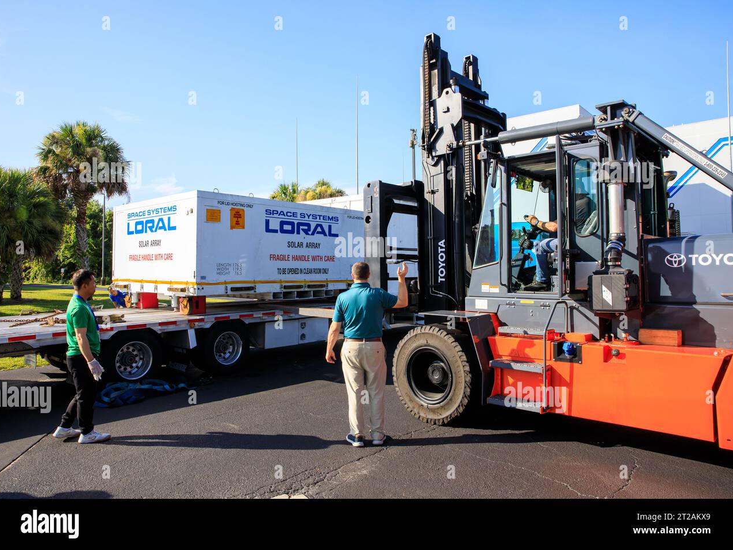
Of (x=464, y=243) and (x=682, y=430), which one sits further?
(x=464, y=243)

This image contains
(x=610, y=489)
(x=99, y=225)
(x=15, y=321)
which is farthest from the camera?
(x=99, y=225)

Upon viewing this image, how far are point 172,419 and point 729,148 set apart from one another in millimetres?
12478

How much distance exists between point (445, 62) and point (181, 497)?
600cm

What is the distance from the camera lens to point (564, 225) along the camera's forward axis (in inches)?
209

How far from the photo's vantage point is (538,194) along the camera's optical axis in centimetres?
598

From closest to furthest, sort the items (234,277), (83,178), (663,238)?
1. (663,238)
2. (234,277)
3. (83,178)

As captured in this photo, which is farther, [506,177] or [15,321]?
[15,321]

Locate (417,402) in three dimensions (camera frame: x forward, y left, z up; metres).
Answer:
(6.11, -0.61, -1.53)

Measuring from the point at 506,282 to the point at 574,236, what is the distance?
0.90 meters

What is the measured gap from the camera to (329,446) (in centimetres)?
539

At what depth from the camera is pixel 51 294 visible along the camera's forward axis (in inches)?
975

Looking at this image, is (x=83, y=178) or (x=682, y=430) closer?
(x=682, y=430)

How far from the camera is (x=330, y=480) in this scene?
14.8 feet

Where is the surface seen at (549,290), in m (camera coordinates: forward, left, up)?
(5.54, -1.99, -0.17)

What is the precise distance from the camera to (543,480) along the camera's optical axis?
4.49 meters

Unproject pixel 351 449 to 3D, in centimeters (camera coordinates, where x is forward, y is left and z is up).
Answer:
(529, 15, -181)

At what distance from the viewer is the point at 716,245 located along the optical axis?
184 inches

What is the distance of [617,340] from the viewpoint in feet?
16.5

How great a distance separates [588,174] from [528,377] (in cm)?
220

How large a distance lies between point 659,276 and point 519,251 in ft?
4.62

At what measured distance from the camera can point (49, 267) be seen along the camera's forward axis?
4127cm

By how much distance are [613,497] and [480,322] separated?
2152mm
